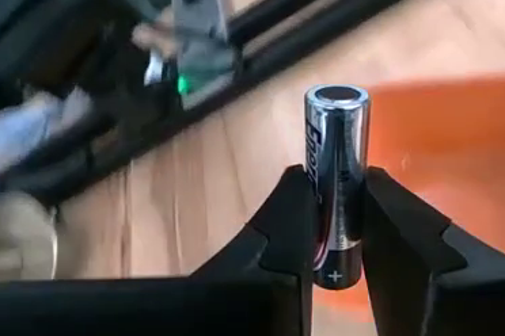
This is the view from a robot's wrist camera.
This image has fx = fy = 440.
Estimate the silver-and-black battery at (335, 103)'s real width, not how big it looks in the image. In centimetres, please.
1.1

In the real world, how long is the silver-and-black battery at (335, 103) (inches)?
1.8

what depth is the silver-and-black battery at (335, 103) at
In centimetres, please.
8.6

